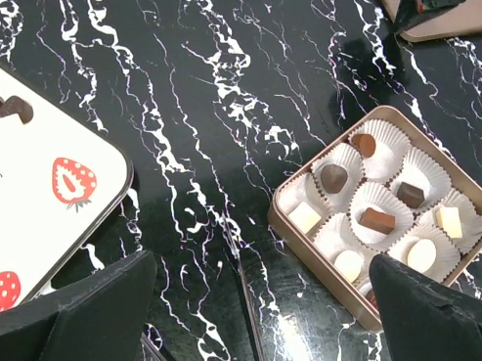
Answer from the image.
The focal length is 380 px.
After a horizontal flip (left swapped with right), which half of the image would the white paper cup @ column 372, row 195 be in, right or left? left
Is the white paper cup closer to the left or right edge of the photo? right
